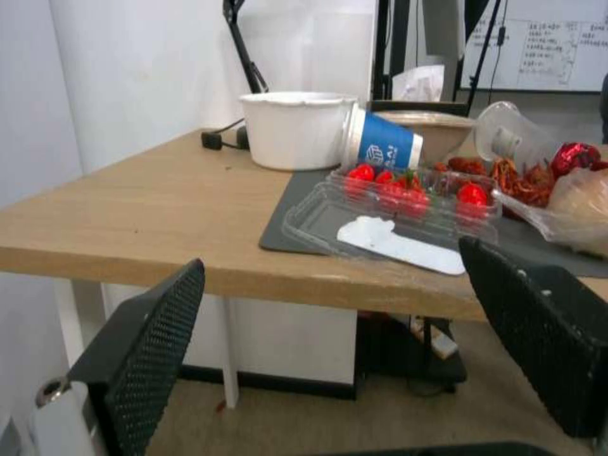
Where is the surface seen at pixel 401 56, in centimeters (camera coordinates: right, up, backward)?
(29.0, 40.7, -92.7)

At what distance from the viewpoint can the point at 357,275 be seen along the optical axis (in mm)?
265

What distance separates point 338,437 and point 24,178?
1054 millimetres

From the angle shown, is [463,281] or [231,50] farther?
[231,50]

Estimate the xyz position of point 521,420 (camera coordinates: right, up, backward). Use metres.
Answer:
(0.763, -0.494, -1.079)

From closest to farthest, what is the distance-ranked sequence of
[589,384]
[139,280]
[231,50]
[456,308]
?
[589,384]
[456,308]
[139,280]
[231,50]

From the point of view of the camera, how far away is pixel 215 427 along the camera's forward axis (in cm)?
103.0

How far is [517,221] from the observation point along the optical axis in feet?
1.201

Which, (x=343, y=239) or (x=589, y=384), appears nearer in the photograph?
(x=589, y=384)

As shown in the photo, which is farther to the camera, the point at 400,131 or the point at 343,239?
the point at 400,131

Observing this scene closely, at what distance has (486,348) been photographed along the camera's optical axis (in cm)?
136.8

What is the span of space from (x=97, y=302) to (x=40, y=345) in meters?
0.584

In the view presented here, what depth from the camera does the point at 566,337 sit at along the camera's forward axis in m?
0.071

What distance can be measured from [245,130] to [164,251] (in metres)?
0.436

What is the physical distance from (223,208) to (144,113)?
0.694 m

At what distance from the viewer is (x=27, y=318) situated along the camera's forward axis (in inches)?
30.57

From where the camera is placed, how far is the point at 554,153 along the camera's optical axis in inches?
18.48

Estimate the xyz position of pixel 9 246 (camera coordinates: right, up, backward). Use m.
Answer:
(-0.289, -0.008, -0.293)

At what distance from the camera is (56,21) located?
85.5 cm

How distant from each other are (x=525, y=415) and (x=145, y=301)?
1.389 metres

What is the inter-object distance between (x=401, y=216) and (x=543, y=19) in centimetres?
270.1

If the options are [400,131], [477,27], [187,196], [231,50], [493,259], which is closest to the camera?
[493,259]

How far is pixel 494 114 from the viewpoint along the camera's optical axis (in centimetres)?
56.6
